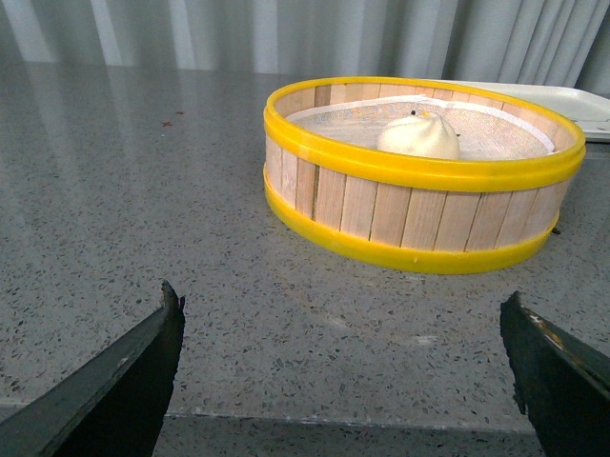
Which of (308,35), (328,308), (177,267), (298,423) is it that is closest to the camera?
(298,423)

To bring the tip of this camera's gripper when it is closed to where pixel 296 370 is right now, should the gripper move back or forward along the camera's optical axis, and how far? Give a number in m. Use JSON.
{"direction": "forward", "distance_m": 0.057}

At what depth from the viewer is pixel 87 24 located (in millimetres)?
701

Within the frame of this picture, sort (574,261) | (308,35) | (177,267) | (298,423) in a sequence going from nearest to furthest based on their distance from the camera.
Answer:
1. (298,423)
2. (177,267)
3. (574,261)
4. (308,35)

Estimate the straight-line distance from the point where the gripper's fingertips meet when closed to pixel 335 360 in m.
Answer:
0.071

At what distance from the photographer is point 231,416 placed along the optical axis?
142mm

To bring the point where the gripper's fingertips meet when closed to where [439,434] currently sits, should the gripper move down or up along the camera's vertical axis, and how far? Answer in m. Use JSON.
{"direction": "down", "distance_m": 0.053}

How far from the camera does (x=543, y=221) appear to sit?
0.735 feet

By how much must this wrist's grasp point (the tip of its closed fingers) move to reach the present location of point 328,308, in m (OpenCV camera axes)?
(0.003, 0.016, 0.090)

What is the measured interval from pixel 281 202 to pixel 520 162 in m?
0.139

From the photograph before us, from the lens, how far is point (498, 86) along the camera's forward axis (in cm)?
67.1

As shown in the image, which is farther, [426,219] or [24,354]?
[426,219]

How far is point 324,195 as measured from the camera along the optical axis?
0.219 metres

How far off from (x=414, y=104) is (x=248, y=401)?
32.4cm

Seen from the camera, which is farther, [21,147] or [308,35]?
[308,35]

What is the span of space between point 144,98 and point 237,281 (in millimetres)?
439

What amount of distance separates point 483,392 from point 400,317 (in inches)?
1.93

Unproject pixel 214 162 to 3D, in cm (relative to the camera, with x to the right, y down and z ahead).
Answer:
(-8.1, -6.5, 34.4)

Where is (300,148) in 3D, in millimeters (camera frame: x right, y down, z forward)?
(-2, -49, 216)

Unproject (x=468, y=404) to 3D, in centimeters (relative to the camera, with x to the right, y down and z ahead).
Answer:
(6.4, 6.7, 14.8)

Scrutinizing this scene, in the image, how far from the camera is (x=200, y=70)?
0.732m

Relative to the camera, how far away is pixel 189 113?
0.472 m

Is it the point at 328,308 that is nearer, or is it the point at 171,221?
the point at 328,308

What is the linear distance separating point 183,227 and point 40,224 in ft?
0.307

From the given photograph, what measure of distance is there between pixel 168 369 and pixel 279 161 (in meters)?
0.171

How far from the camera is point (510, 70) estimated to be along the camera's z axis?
2.321 feet

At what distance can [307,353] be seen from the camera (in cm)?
16.7
